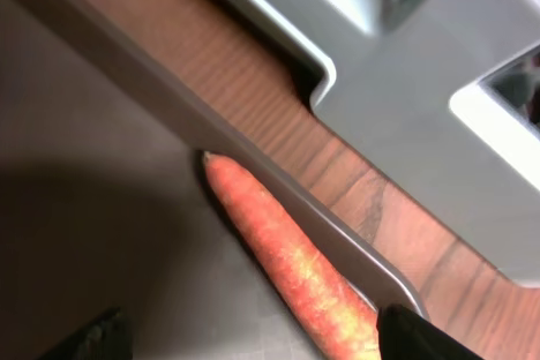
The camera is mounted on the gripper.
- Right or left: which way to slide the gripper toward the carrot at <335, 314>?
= right
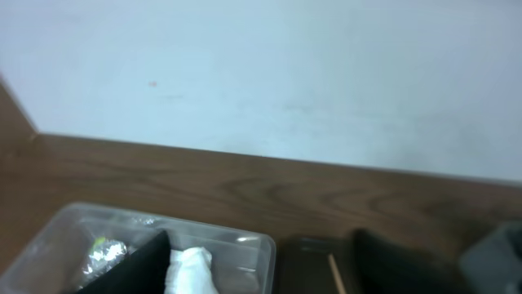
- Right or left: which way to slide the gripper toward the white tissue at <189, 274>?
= left
